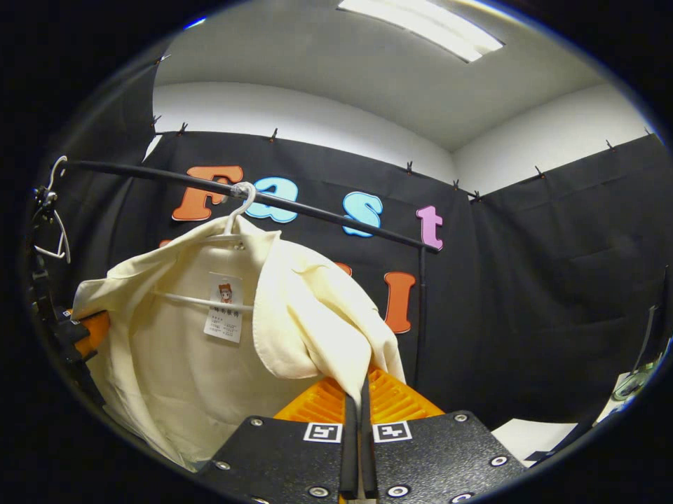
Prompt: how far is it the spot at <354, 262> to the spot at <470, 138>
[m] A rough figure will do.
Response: 2.30 m

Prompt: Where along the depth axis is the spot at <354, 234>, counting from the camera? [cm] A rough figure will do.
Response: It's about 98 cm away.

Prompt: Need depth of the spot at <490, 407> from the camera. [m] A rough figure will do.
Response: I'd estimate 0.71 m.

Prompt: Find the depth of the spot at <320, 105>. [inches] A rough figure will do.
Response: It's 69 in away.

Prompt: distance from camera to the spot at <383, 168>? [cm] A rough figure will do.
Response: Somewhere near 114 cm.

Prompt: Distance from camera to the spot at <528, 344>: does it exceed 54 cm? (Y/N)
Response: Y

